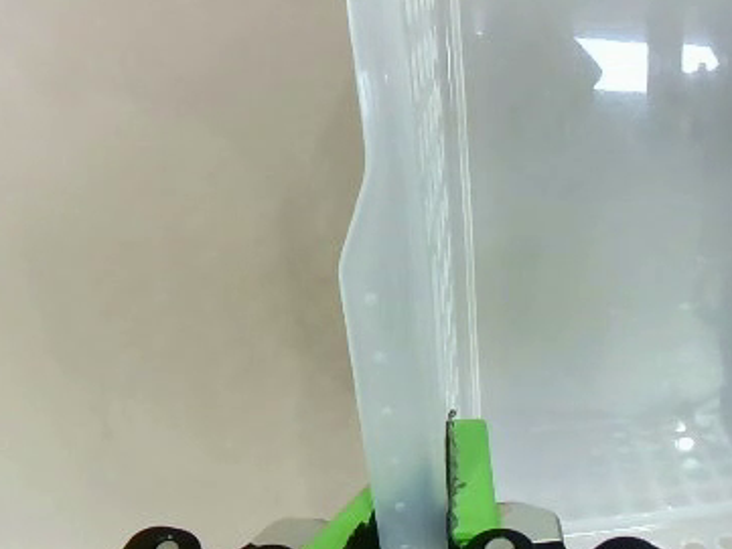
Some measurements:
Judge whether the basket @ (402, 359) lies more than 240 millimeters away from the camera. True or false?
false

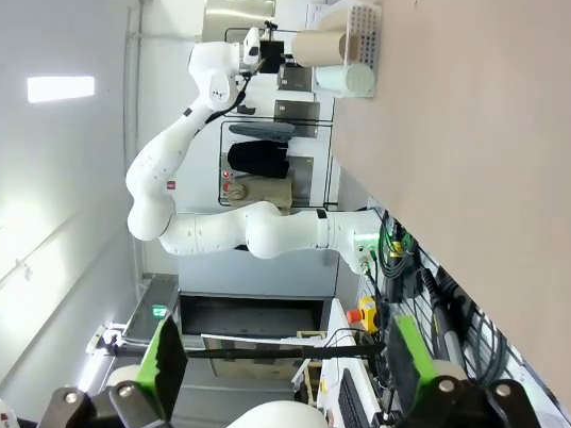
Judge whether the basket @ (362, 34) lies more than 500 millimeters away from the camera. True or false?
true

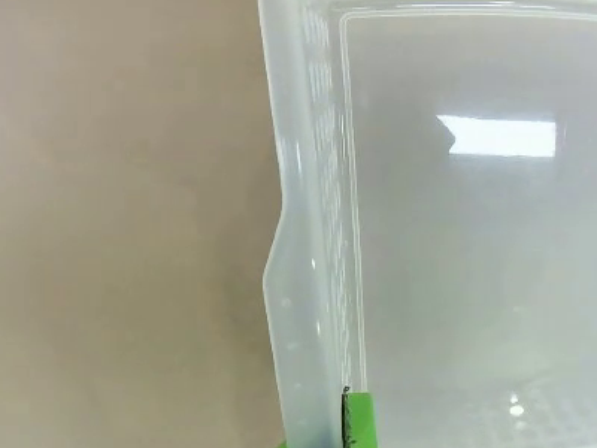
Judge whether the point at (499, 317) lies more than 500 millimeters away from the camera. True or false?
false

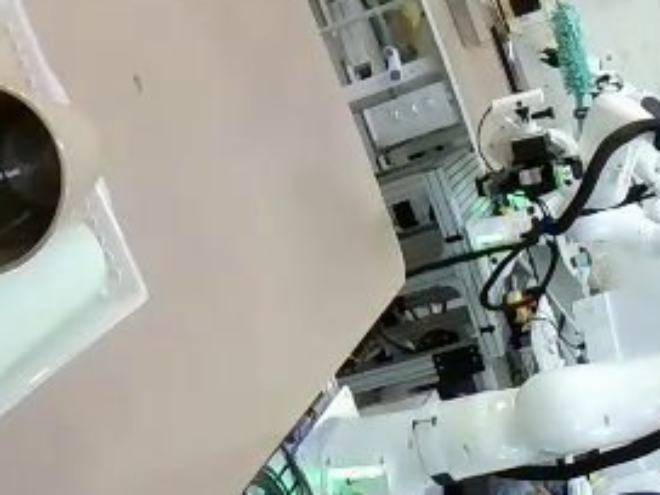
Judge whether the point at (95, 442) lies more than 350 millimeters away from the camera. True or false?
true

